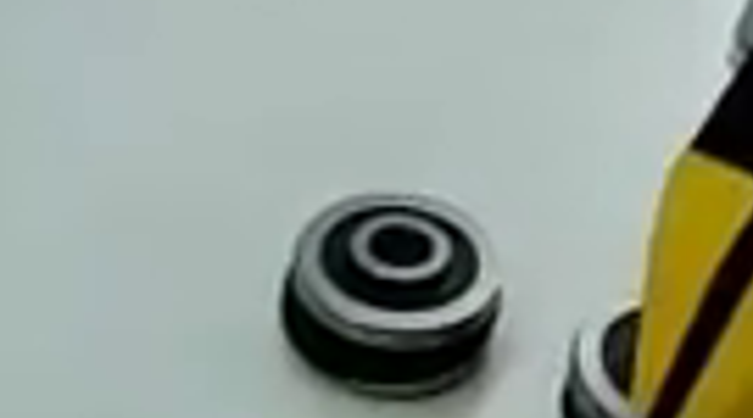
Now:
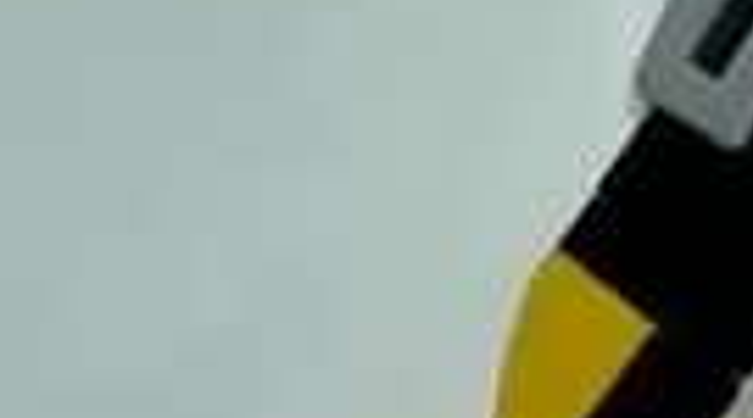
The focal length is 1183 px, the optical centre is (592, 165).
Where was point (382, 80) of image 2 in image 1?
out of view
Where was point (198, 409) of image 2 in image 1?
[267, 86]
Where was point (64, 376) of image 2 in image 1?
[184, 52]
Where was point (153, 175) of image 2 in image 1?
out of view
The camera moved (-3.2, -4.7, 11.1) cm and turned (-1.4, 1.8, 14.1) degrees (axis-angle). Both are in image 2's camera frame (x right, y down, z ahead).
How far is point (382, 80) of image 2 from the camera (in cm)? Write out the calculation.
In image 1: out of view, so can't triangulate
Depth ≈ 27.0 cm
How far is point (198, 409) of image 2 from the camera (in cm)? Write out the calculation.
In image 1: (267, 86)
Lens distortion: too large to triangulate
Depth ≈ 18.9 cm
